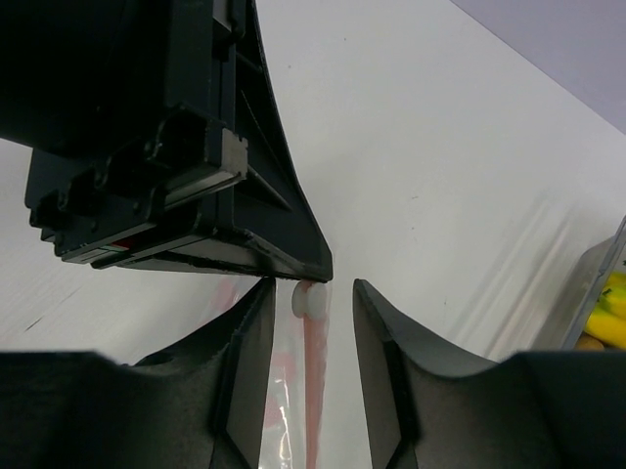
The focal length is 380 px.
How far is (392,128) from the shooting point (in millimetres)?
471

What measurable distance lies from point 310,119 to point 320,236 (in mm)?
332

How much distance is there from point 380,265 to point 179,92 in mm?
353

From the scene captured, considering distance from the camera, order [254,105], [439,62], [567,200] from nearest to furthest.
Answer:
1. [254,105]
2. [567,200]
3. [439,62]

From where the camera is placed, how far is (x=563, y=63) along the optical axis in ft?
1.724

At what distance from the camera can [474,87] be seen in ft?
1.702

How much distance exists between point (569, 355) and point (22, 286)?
1.379ft

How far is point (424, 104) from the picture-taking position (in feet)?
1.616

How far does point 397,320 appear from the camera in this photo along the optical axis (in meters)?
0.102

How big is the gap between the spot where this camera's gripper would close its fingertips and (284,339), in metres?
0.231

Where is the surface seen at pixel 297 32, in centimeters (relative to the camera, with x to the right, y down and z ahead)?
(-2.5, -26.7, 49.3)

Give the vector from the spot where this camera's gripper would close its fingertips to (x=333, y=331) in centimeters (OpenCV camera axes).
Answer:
(1.8, 7.2, 22.8)

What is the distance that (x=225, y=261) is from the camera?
12.1 centimetres

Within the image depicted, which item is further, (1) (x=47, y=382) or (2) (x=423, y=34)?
(2) (x=423, y=34)

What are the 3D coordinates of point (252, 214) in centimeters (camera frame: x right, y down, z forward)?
(-2.0, -0.7, 11.8)

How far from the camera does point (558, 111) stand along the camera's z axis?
532mm

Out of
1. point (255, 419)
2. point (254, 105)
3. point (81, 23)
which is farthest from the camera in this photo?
point (254, 105)

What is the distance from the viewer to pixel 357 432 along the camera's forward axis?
1.154 feet

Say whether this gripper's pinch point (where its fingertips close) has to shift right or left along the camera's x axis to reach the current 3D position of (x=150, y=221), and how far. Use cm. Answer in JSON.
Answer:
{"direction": "left", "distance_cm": 3.3}

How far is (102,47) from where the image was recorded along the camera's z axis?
0.081 metres

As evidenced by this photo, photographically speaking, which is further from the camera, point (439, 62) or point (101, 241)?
point (439, 62)

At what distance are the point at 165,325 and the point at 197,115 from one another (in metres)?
0.321

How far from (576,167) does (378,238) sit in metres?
0.308

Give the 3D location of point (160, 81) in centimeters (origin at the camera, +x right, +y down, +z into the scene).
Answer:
(-3.0, -3.0, 7.3)

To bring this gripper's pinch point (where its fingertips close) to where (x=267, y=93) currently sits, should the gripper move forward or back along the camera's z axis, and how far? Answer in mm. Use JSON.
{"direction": "back", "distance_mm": 22}

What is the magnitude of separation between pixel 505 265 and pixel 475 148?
0.505ft
